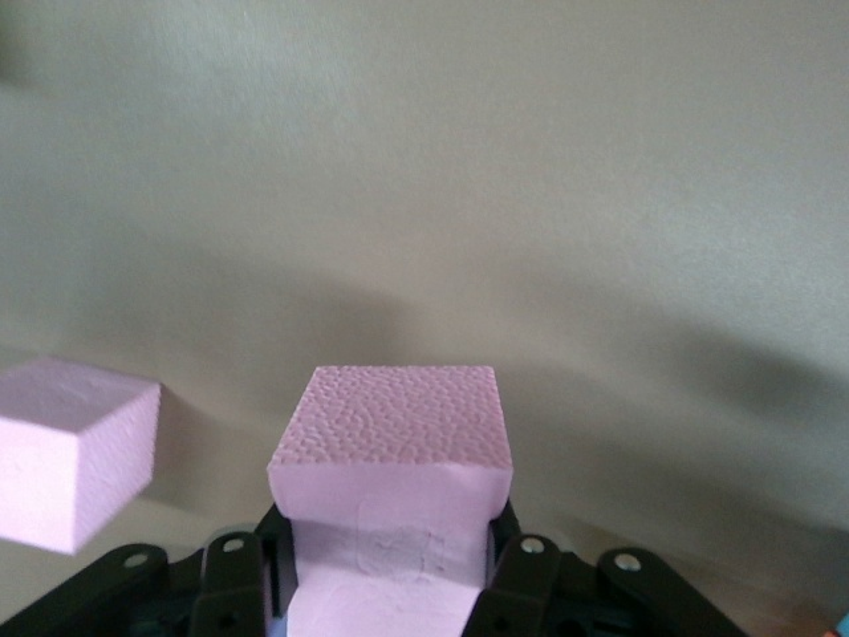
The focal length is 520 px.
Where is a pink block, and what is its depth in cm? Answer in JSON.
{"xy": [77, 424], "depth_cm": 21.7}
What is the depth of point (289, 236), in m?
0.242
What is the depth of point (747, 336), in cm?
23.9
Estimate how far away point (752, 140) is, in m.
0.217
